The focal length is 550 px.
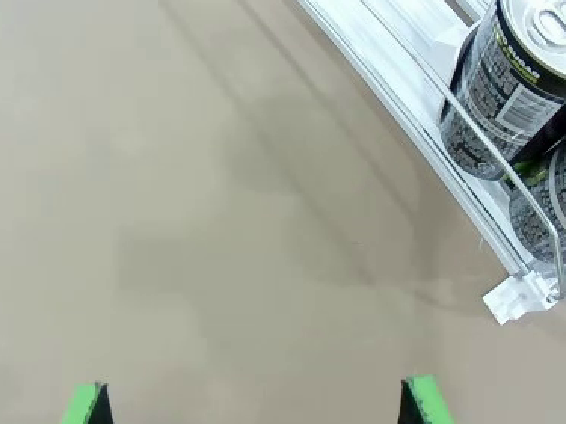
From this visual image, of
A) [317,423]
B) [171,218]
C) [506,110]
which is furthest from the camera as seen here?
[171,218]

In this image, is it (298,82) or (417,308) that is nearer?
(417,308)

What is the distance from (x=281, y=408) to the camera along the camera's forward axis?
25.3cm

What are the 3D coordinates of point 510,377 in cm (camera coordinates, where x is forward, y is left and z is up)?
(24.7, -11.4, -8.2)

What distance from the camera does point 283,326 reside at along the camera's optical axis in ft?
0.85

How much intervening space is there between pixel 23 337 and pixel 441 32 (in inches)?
11.09

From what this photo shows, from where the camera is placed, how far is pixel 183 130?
28.3 cm

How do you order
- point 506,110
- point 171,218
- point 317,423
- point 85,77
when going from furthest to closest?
point 85,77, point 171,218, point 317,423, point 506,110

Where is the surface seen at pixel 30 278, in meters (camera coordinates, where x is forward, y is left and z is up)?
(0.274, 0.138, -0.036)

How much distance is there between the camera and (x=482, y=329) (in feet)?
0.83

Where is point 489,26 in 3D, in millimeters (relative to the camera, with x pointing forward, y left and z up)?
(164, -69, 61)

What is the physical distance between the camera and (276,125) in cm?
28.0

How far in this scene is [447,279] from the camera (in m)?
0.26

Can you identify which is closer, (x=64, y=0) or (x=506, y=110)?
(x=506, y=110)

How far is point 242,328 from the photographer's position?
0.26 m

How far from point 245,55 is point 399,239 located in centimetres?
12.9

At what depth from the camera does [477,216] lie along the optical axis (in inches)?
10.19

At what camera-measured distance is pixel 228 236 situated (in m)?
0.27

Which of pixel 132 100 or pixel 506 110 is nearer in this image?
pixel 506 110

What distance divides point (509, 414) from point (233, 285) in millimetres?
154

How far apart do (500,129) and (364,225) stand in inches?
3.62

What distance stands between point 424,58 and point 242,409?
203 mm

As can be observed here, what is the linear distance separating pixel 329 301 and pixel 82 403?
0.512 feet
